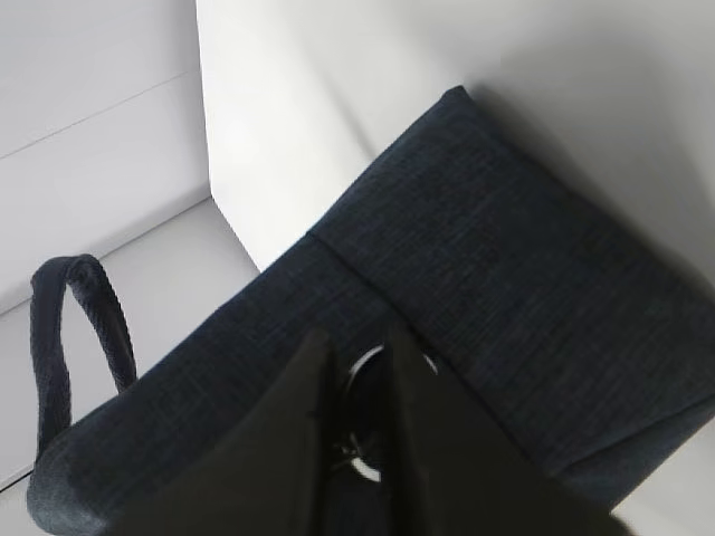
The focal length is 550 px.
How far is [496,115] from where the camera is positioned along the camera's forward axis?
0.199 meters

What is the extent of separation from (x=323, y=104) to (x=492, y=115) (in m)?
0.140

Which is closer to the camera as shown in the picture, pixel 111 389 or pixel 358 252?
pixel 358 252

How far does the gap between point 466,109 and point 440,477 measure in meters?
0.142

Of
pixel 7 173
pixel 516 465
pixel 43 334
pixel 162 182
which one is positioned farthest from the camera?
pixel 162 182

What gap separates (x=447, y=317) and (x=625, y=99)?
0.078 meters

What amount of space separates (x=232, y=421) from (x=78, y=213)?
2.083 ft

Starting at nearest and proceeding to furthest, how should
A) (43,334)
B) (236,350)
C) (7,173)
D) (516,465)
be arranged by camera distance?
1. (516,465)
2. (236,350)
3. (43,334)
4. (7,173)

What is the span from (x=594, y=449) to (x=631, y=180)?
7.9 centimetres

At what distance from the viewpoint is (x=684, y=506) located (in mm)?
242

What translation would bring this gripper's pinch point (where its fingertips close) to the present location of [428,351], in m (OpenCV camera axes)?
(0.019, 0.001, 0.019)

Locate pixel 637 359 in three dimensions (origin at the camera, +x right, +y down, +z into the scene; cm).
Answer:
(7.6, 3.0, 15.1)

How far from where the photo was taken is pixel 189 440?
0.129 metres

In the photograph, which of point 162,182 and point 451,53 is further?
point 162,182

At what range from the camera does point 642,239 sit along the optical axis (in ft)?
0.576

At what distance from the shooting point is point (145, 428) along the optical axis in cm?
13.2

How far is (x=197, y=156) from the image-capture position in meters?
0.738

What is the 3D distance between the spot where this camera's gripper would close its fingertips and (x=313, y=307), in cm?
2.5

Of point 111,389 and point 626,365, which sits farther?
point 111,389

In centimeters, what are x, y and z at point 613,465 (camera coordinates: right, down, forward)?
(6.8, 5.8, 14.8)

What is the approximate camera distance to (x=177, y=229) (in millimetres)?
857

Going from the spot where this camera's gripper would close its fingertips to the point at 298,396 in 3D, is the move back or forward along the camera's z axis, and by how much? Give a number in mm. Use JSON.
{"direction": "back", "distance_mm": 34}

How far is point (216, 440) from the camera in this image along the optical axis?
128 mm

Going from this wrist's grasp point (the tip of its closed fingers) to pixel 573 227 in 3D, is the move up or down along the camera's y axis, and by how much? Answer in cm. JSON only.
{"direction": "up", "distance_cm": 3.2}

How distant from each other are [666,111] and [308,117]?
0.779 ft

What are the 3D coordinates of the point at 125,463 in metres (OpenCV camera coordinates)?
(-0.055, 0.051, 0.130)

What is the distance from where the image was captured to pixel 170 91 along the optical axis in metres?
0.570
